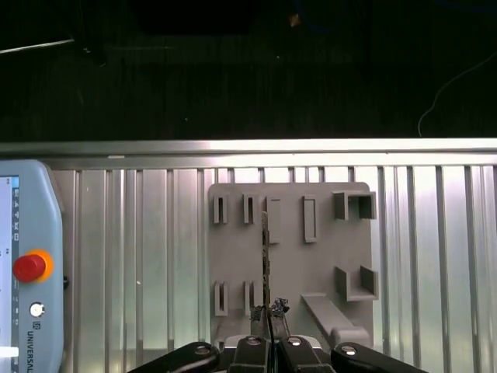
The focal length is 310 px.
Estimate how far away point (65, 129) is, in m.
1.203
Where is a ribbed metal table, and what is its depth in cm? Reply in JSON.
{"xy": [435, 257], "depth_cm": 40.2}
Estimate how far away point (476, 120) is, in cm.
123.5
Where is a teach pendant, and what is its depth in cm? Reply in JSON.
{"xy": [27, 265], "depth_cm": 33.2}
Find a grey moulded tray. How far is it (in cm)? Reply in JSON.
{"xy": [326, 234], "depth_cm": 39.2}
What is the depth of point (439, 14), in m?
1.257
